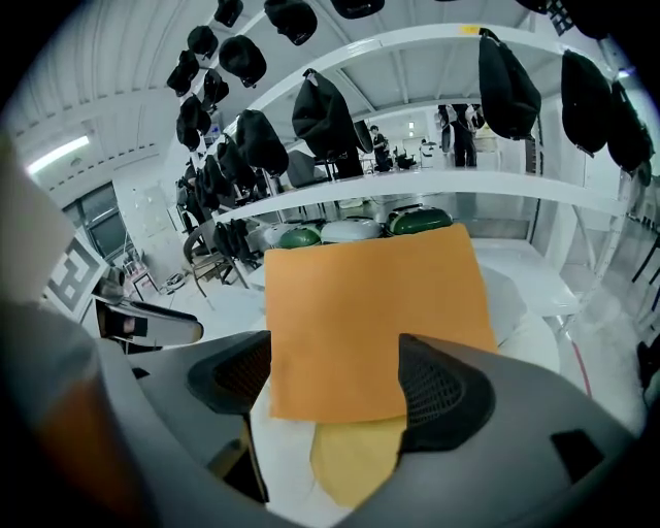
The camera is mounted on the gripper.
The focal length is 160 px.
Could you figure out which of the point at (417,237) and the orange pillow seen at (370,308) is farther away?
The point at (417,237)

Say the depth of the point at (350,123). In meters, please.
0.319 m

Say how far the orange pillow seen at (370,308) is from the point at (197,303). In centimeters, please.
178.8 cm

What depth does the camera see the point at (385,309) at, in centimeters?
26.0 cm

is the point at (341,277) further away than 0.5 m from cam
No

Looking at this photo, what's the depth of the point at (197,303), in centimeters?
128.0 cm

